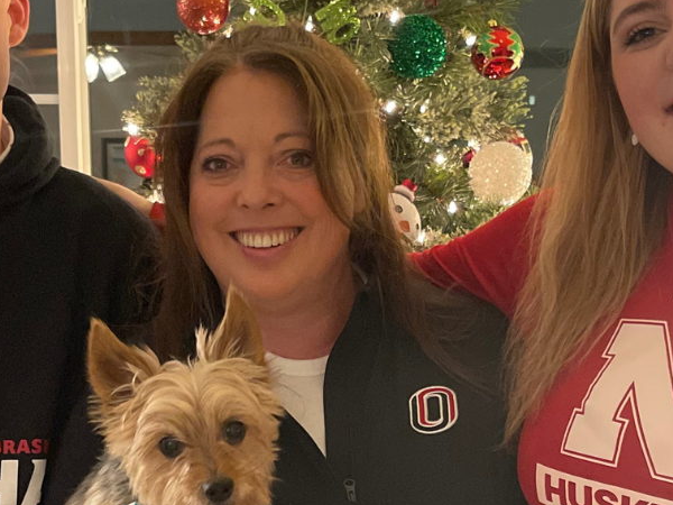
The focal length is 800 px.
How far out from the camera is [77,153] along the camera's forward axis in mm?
4173

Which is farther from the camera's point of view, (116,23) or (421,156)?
(116,23)

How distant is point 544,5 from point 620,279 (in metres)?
3.04

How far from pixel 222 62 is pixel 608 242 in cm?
85

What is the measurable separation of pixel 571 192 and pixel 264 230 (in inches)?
27.6

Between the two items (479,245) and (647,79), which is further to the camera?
(479,245)

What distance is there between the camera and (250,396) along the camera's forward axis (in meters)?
1.28

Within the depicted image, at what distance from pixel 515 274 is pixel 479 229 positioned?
0.18 meters

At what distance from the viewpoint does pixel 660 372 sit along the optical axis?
56.6 inches

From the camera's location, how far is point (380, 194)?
1640 millimetres

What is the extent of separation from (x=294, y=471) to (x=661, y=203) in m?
0.92

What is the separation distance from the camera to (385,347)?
1554 mm

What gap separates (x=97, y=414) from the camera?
1283 millimetres

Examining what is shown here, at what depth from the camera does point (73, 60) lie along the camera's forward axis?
4.12m

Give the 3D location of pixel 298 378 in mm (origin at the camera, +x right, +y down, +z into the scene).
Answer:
(-72, 238, 1496)

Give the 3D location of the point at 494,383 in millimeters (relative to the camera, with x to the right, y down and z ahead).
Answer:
(312, 260, 1602)

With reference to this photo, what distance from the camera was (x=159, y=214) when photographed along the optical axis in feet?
5.87

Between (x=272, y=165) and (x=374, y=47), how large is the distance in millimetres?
1280

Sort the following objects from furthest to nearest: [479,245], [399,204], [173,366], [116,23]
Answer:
[116,23] → [399,204] → [479,245] → [173,366]

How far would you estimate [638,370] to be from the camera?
1.46 metres

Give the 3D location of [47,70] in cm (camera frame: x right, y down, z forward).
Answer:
(-154, -97, 418)

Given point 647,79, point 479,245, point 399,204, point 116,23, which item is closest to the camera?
point 647,79

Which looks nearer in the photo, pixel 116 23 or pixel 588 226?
pixel 588 226
